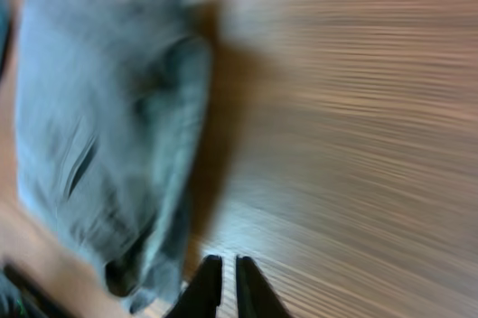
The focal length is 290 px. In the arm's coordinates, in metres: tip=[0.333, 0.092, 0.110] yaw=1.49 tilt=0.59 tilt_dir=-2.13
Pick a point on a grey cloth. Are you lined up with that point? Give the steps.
Grey cloth: at (114, 54)
Spot straight below the gripper: (322, 187)
Gap right in the picture ≈ -0.164 m
Gap up in the picture ≈ 0.095 m
Picture right, in the arm's axes = (cos(yaw), sin(yaw)) = (cos(1.49), sin(1.49)) = (0.081, 0.997)
Picture up, in the arm's axes = (-sin(yaw), cos(yaw)) = (-0.997, 0.081)
Move = gap right × picture right + gap up × picture up = -0.164 × (0.081, 0.997) + 0.095 × (-0.997, 0.081) = (-0.108, -0.156) m
New position = tip + move = (0.333, 0.092) + (-0.108, -0.156) = (0.225, -0.064) m
Distance to move = √((-0.108)² + (-0.156)²) = 0.190 m
Lined up (within 0.02 m)? 0.190 ≥ 0.02, so no
